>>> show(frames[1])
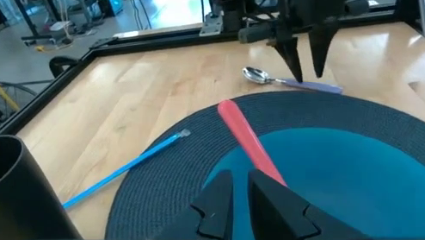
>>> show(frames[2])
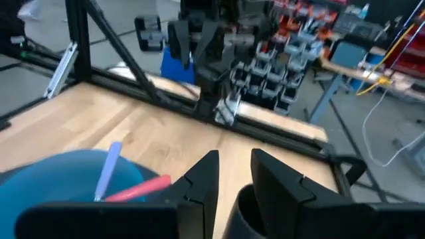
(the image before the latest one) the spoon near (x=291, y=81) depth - 45.5 cm
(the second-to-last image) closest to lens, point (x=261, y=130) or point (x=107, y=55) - point (x=261, y=130)
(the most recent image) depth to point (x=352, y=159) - 54.2 cm
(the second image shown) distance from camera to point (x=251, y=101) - 223.9 cm
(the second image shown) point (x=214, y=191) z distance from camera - 7.9 cm
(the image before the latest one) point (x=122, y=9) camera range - 496.6 cm
